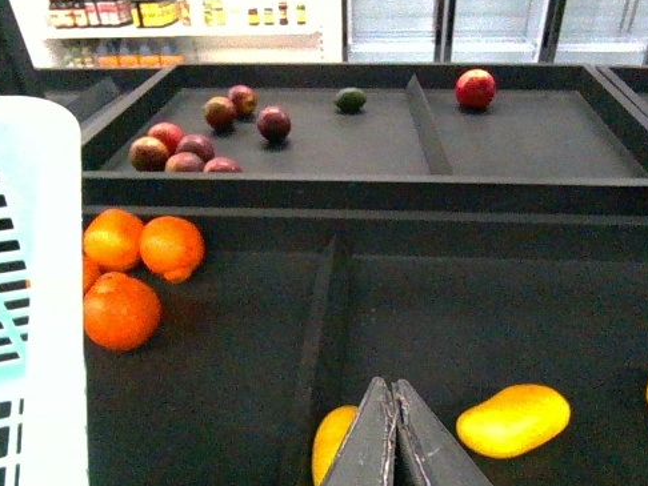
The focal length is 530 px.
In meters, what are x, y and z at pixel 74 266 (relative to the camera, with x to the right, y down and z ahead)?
(-0.100, 0.010, 0.217)

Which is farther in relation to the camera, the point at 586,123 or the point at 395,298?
the point at 586,123

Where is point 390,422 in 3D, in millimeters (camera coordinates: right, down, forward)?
(10, 29, 82)

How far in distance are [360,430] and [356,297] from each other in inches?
27.49

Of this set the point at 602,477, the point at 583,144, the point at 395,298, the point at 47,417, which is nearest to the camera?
the point at 47,417

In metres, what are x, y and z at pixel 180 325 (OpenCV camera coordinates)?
(-0.196, 0.114, 0.731)

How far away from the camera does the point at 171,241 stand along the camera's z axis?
30.92 inches

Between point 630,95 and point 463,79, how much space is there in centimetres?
39.6

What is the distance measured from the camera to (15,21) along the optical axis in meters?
0.85

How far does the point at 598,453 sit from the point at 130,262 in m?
0.68

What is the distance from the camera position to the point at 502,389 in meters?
0.61

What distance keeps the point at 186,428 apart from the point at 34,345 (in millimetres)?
427

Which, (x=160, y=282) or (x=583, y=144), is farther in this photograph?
(x=583, y=144)

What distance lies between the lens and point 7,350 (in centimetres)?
35.5

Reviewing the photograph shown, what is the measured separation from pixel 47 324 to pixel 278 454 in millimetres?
401

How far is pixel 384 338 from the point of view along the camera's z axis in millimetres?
702

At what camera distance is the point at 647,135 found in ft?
3.47

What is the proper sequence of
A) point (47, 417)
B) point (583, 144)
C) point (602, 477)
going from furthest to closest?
point (583, 144), point (602, 477), point (47, 417)

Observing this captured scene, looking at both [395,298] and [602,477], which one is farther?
[395,298]

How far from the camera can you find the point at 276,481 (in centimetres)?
51.4

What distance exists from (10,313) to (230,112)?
1.07 meters

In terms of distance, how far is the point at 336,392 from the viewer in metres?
0.62

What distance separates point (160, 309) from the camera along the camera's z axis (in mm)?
719
